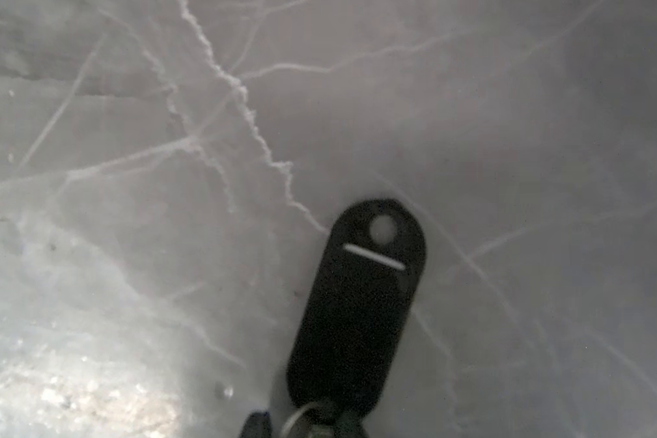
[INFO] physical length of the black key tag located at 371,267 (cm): 5
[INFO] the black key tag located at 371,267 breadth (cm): 2
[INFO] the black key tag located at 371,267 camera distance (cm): 10
